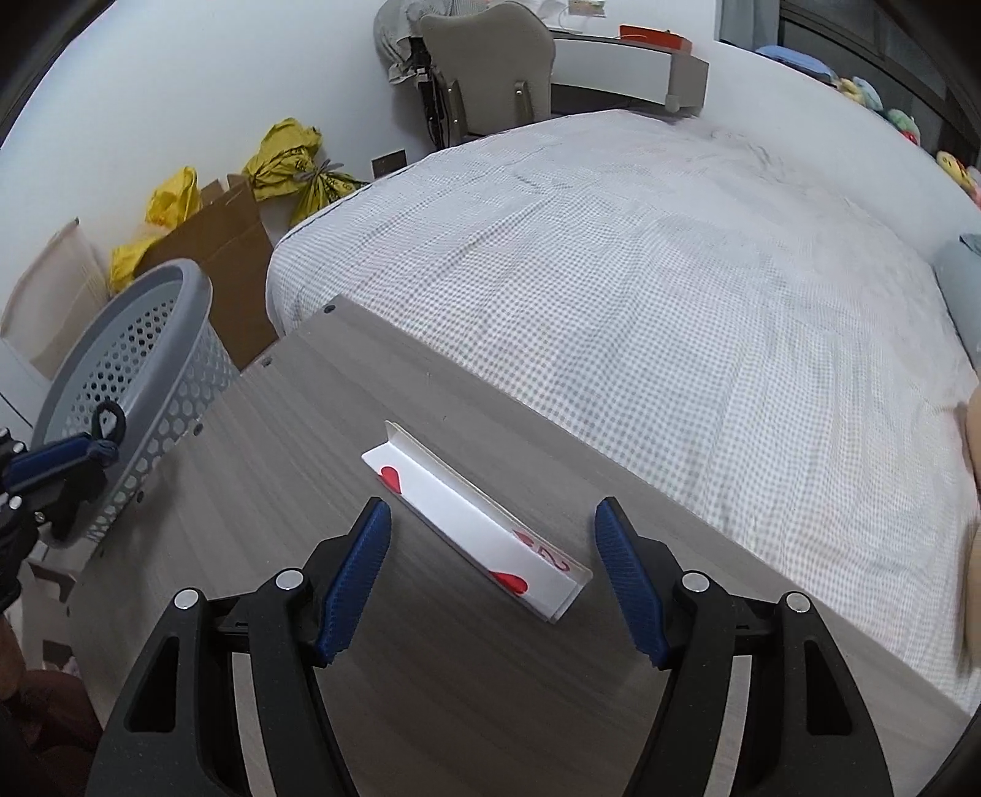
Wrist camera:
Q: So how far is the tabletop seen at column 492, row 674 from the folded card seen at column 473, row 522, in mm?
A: 53 millimeters
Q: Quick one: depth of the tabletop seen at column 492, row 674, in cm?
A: 10.4 centimeters
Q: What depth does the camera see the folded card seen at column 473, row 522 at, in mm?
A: 120 millimeters
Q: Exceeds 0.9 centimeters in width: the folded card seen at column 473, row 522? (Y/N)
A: Y
